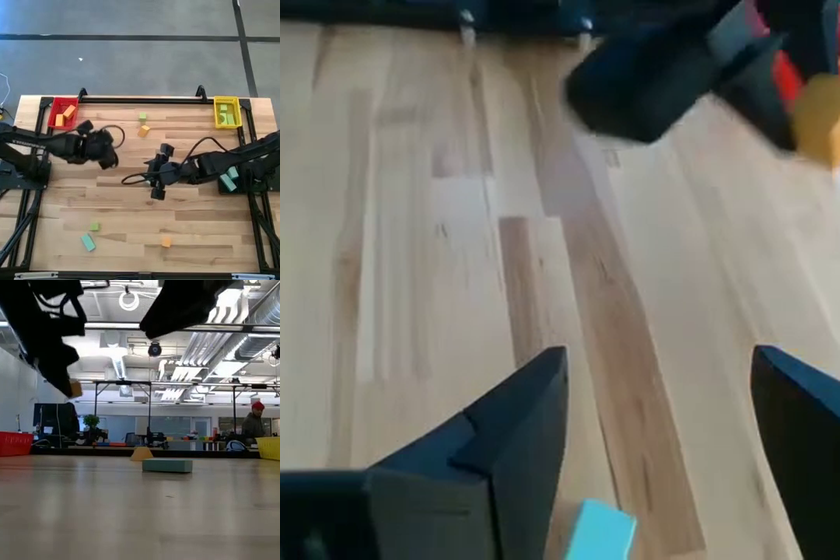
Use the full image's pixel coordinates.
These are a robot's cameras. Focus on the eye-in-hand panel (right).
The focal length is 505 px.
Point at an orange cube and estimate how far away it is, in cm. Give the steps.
Location: (833, 120)
Opposite edges: (831, 74), (831, 169)
Span in the image = 169 − 74 = 95 px
True span ≈ 4.4 cm
Depth = focal length × true span ÷ span in the image = 505 × 4.4 ÷ 95 = 23.4 cm
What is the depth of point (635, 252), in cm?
36.4
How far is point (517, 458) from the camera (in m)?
0.069
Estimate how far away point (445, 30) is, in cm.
45.9
